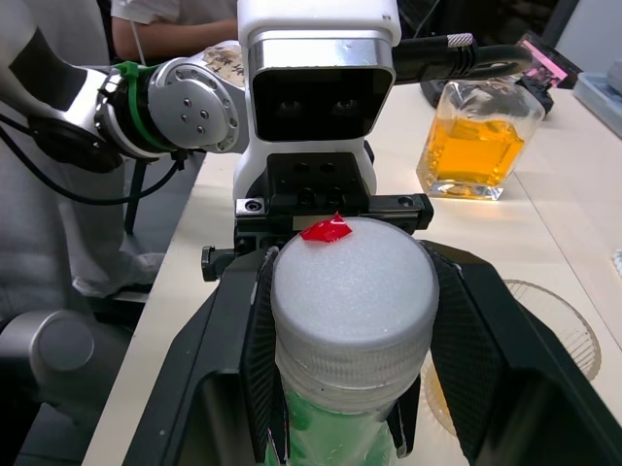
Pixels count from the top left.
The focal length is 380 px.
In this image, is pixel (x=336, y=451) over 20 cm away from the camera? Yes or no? No
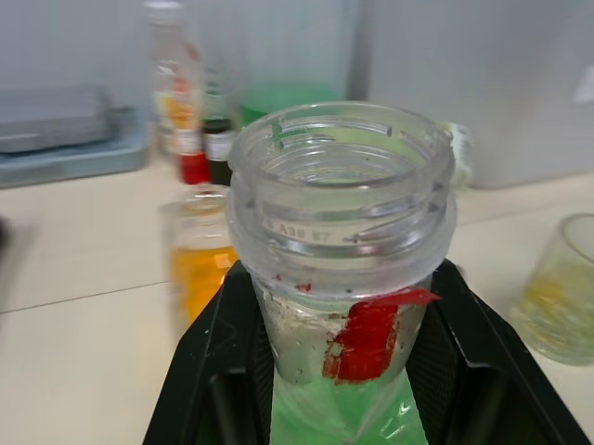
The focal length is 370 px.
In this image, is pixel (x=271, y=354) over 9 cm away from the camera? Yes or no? No
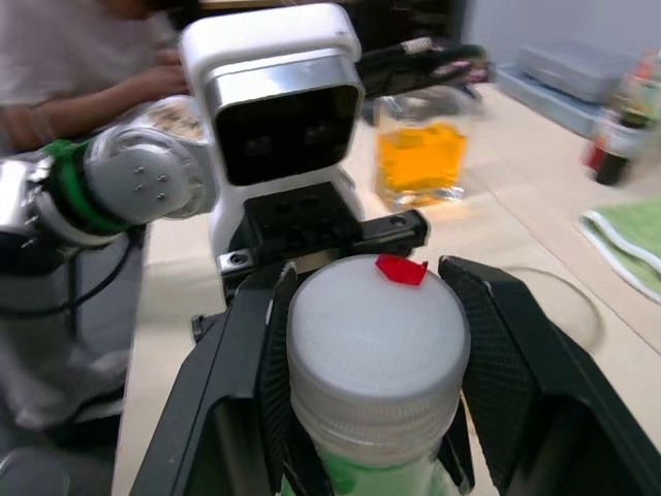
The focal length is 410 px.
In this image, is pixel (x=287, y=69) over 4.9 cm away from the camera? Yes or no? Yes
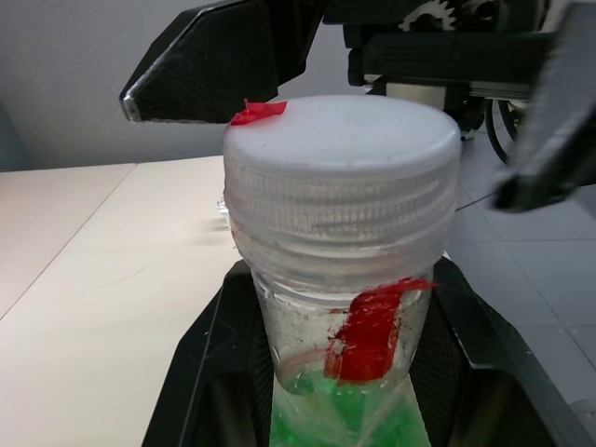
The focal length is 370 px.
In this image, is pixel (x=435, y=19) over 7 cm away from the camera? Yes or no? Yes
